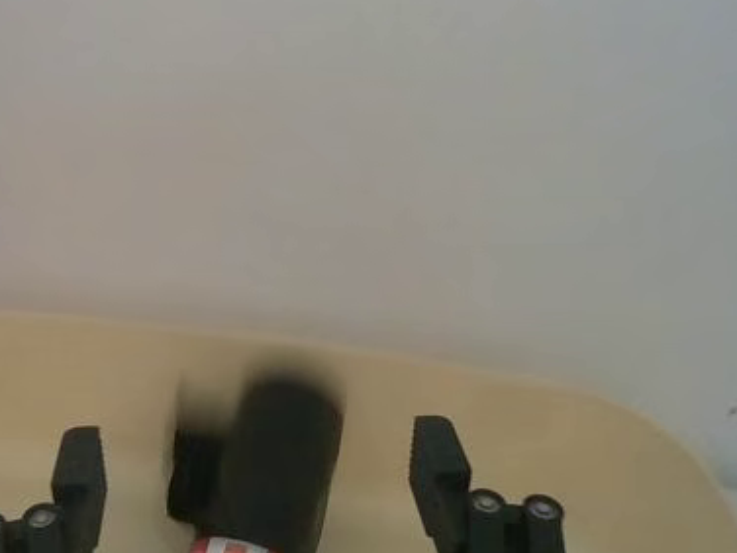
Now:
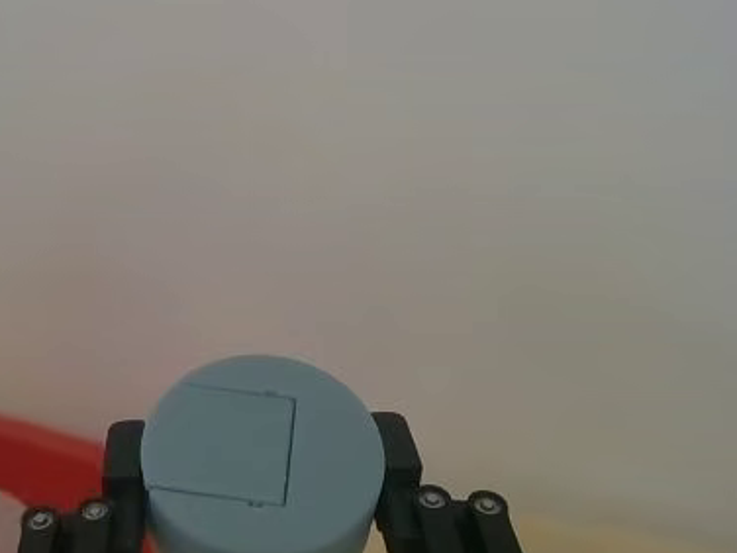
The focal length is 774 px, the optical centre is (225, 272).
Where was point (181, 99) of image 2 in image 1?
out of view
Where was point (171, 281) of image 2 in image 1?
out of view
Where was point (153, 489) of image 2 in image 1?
moved
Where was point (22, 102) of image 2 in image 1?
out of view
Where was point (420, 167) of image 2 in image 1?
out of view
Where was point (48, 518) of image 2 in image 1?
on the gripper
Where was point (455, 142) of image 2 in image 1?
out of view
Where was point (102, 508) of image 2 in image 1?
on the gripper
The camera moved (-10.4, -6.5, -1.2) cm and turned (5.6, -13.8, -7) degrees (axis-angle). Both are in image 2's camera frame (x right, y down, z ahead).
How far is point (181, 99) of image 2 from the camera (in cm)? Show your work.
Match in image 1: out of view, so can't triangulate
Depth by eye ~ 39.2 cm
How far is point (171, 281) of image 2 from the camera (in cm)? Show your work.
Match in image 1: out of view, so can't triangulate
Depth by eye ~ 43.7 cm
